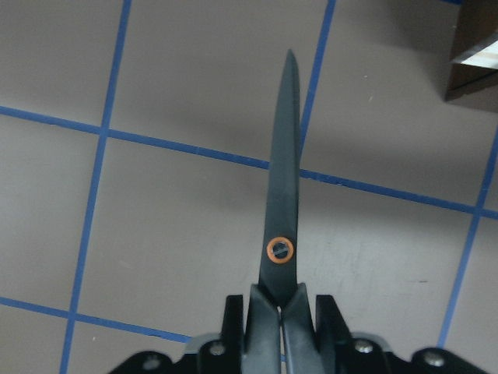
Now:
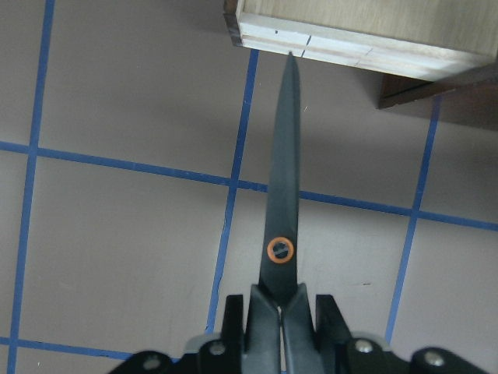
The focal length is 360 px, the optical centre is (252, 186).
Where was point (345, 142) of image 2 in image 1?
[408, 135]
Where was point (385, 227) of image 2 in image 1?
[446, 223]
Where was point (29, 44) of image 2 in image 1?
[106, 30]
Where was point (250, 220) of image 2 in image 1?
[307, 210]
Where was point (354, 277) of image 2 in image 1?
[411, 274]
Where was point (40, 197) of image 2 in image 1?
[107, 177]
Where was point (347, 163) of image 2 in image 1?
[409, 156]
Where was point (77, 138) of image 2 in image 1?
[145, 121]
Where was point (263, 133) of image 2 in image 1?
[325, 123]
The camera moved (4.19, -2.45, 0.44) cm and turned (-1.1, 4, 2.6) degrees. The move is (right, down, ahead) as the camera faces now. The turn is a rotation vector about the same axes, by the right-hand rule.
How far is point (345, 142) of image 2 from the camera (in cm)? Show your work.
Same point in image 1: (408, 135)
Lens distortion: small
With the camera's turn undone = (408, 135) rotated by (1.1, -4, -2.6) degrees = (377, 123)
Shift in x = 377 - 345 = 32 px
Pixels from centre = 377 - 252 = 125 px
Depth = (focal length × move right - pixels from centre × move ahead) / shift = (360 × 4.19 - 125 × 0.44) / 32 = (1508.4 - 55) / 32 = 1453.4 / 32 = 45.4 cm
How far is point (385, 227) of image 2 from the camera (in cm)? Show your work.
Same point in image 1: (446, 223)
Lens distortion: small
With the camera's turn undone = (446, 223) rotated by (1.1, -4, -2.6) degrees = (416, 207)
Shift in x = 416 - 385 = 31 px
Pixels from centre = 416 - 252 = 164 px
Depth = (focal length × move right - pixels from centre × move ahead) / shift = (360 × 4.19 - 164 × 0.44) / 31 = (1508.4 - 72.16) / 31 = 1436.24 / 31 = 46.3 cm
